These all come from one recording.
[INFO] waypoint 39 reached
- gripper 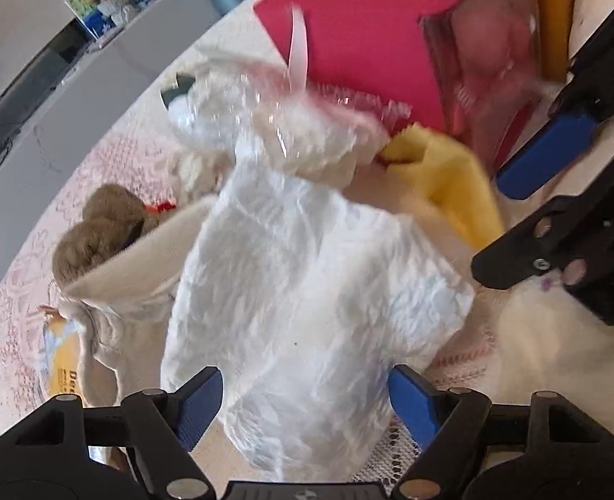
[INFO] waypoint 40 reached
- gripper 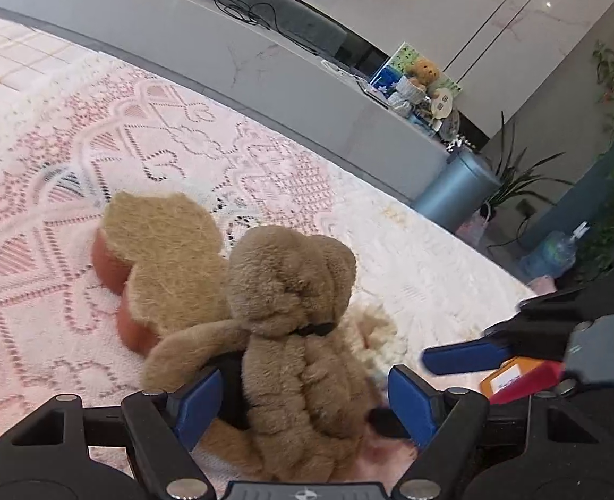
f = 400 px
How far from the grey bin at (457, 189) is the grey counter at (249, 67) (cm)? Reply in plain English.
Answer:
approx 101.2 centimeters
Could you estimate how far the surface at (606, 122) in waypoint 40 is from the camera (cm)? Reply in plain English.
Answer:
That's 182.0 centimeters.
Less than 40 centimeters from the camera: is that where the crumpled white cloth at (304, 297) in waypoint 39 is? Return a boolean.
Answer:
true
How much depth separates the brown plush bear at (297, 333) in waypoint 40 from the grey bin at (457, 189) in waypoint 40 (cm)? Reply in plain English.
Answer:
The grey bin at (457, 189) in waypoint 40 is farther by 147.3 centimeters.
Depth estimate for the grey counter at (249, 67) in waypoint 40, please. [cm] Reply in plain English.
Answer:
146.2 centimeters or so.
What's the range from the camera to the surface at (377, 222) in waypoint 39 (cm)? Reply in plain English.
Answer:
The surface at (377, 222) in waypoint 39 sits about 14.3 centimeters away.
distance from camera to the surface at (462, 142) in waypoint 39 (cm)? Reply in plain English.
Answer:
I'd estimate 17.5 centimeters.
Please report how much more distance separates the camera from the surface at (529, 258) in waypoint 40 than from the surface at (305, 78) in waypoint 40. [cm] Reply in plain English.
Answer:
Estimated 87.9 centimeters.
